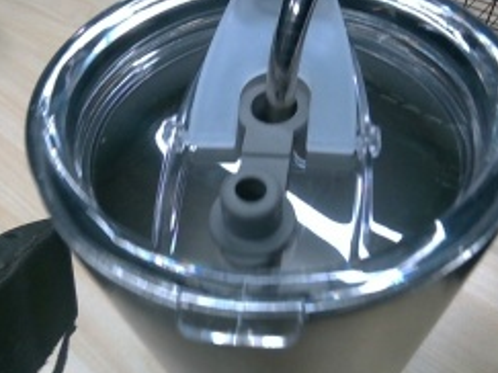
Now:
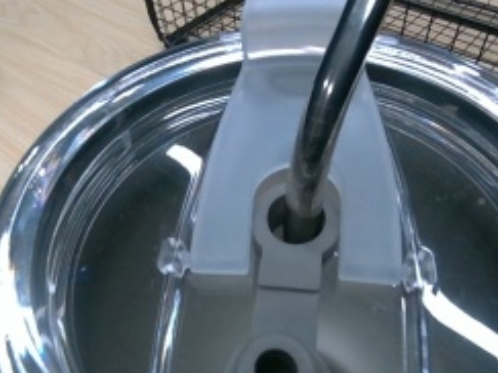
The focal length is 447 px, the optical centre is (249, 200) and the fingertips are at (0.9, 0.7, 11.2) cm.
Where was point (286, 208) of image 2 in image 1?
[266, 102]
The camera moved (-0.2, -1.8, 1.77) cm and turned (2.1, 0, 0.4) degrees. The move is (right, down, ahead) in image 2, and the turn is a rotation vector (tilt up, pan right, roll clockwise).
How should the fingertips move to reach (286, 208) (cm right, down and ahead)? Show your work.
In image 1: (266, 102)
Lens distortion: small
Without the rotation = (266, 102) rotated by (-2.1, 0, -0.4) degrees = (265, 119)
Parallax in y = 119 - 208 = -89 px
Pixels from centre = 119 - 200 = -81 px
Depth = (focal length · move down - pixels from centre · move ahead) / parallax = (447 · (-1.8) - (-81) · 1.77) / (-89) = (-804.6 - (-143.37)) / (-89) = -661.23 / (-89) = 7.4 cm
Right of the camera = (x - centre x) · depth / focal length = (286 - 249) · 7.4 / 447 = 0.6 cm
Down from the camera = (y - centre y) · depth / focal length = (208 - 200) · 7.4 / 447 = 0.1 cm
Offset = (right, down, depth) - fingertips = (0.6, 0.1, 7.4) - (0.9, 0.7, 11.2) = (-0.3, -0.6, -3.8) cm
Between the fingers? maybe
